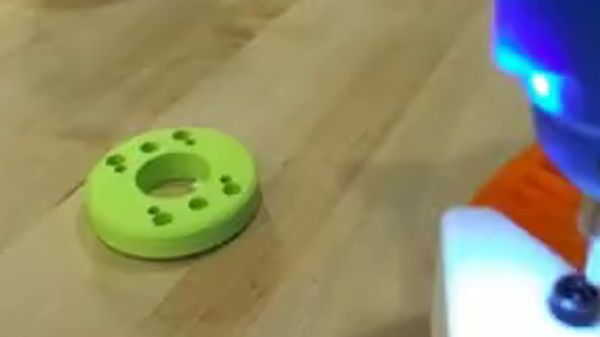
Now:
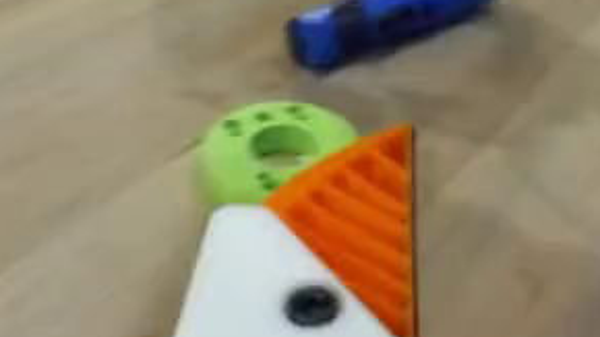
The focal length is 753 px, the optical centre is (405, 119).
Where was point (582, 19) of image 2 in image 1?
[470, 3]
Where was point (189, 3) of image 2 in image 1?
[61, 36]
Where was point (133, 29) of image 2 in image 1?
[2, 72]
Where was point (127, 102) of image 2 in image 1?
[1, 151]
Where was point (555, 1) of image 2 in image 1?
out of view
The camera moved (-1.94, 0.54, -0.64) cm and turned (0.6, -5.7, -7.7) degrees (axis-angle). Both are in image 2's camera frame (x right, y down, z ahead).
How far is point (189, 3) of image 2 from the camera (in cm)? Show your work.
In image 1: (61, 36)
Lens distortion: small
Corrected for the turn = (61, 36) rotated by (-0.6, 5.7, 7.7) degrees = (161, 8)
Parallax in x = 161 - 189 = -28 px
Pixels from centre = 161 - 405 = -244 px
Depth = (focal length * move right - pixels from centre * move ahead) / parallax = (753 * (-1.94) - (-244) * (-0.64)) / (-28) = (-1460.82 - 156.16) / (-28) = -1616.98 / (-28) = 57.7 cm
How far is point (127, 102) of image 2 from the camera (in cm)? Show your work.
In image 1: (1, 151)
Lens distortion: small
Corrected for the turn = (1, 151) rotated by (-0.6, 5.7, 7.7) degrees = (92, 110)
Parallax in x = 92 - 127 = -35 px
Pixels from centre = 92 - 405 = -313 px
Depth = (focal length * move right - pixels from centre * move ahead) / parallax = (753 * (-1.94) - (-313) * (-0.64)) / (-35) = (-1460.82 - 200.32) / (-35) = -1661.14 / (-35) = 47.5 cm
